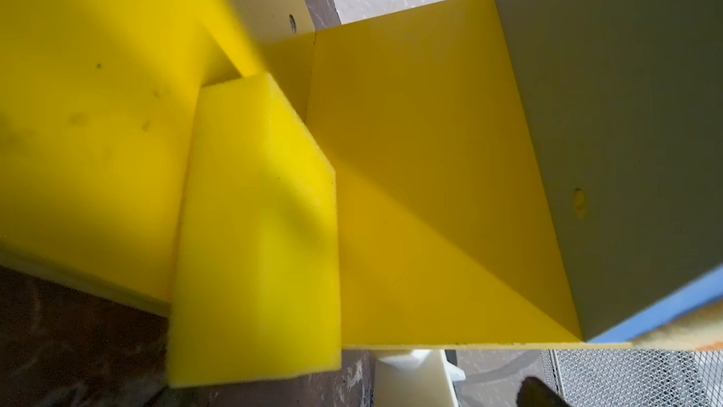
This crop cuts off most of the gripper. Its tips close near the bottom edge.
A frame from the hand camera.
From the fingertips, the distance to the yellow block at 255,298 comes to 3.7 centimetres.
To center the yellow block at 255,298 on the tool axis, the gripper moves 2.4 centimetres to the left and 2.7 centimetres up.
